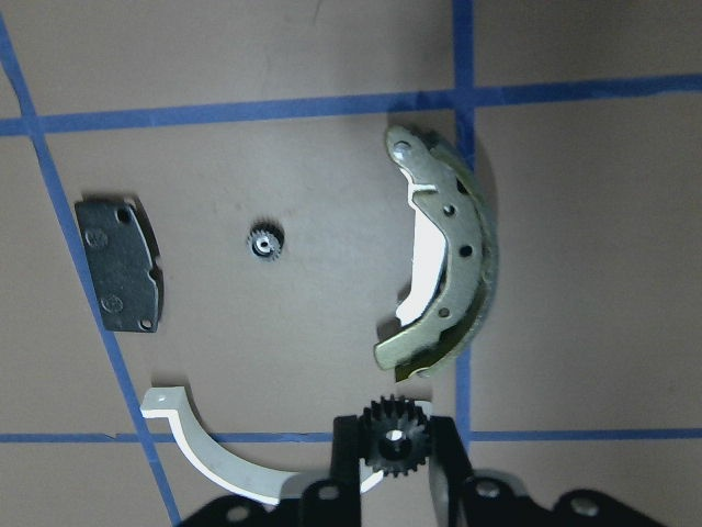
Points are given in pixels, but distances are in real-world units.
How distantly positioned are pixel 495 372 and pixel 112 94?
0.289 metres

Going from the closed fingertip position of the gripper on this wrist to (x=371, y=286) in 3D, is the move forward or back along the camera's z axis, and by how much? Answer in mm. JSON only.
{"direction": "forward", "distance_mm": 160}

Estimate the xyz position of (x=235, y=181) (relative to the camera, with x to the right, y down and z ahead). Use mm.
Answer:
(-69, -48, 294)

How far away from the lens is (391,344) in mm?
317

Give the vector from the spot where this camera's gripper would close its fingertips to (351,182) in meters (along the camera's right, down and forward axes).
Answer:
(-0.014, -0.105, 0.130)

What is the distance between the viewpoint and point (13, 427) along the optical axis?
1.309 ft

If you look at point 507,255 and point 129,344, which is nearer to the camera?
point 507,255

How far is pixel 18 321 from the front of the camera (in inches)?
13.81

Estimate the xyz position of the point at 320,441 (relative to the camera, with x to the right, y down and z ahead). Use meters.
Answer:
(-0.025, 0.133, 0.385)

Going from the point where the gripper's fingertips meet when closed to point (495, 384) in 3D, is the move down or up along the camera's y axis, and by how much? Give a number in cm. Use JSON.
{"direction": "down", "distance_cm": 2.4}

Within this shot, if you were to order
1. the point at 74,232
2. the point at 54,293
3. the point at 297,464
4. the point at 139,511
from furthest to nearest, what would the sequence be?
the point at 139,511 > the point at 297,464 > the point at 54,293 > the point at 74,232

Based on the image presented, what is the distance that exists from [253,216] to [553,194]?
0.173 meters

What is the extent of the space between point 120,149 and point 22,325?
6.21 inches

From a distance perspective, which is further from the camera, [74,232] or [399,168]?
[74,232]

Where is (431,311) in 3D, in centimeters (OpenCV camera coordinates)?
(4.7, 2.7, 30.6)

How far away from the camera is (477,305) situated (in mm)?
293

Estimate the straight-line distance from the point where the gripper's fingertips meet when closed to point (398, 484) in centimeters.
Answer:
26.6

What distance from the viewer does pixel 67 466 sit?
16.36 inches

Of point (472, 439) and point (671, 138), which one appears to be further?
point (472, 439)

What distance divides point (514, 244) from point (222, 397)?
23.1 centimetres

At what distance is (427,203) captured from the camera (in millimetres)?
276

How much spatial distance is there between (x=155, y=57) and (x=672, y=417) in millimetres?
400

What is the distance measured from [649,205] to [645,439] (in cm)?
18.2

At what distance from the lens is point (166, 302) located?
13.23 inches

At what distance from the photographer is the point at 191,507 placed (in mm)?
430

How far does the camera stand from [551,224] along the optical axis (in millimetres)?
294

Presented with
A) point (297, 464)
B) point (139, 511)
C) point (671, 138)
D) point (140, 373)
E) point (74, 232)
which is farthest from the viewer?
point (139, 511)
